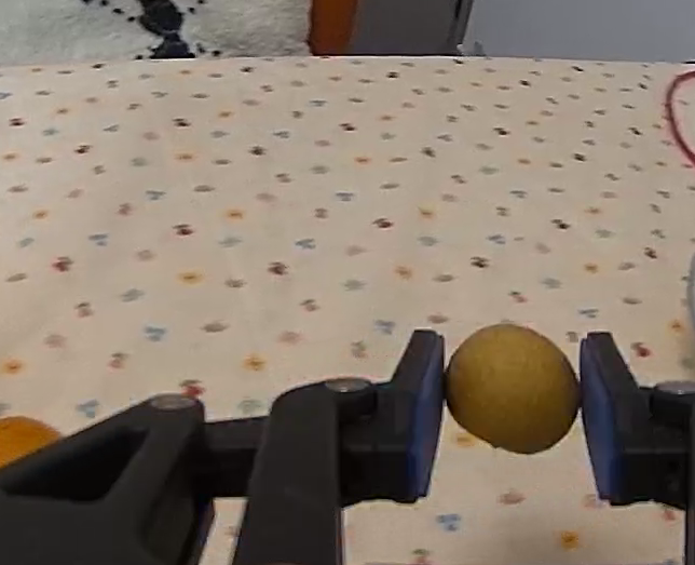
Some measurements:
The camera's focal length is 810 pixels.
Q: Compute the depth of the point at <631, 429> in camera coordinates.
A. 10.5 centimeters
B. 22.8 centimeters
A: A
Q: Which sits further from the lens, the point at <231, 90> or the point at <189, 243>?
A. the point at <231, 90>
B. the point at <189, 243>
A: A
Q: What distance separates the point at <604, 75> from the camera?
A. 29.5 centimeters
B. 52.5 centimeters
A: B
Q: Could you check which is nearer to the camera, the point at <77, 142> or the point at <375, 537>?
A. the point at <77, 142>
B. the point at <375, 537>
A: B
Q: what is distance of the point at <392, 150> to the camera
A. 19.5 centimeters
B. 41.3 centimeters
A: B
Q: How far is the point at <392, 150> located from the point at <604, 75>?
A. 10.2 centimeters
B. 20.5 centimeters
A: B
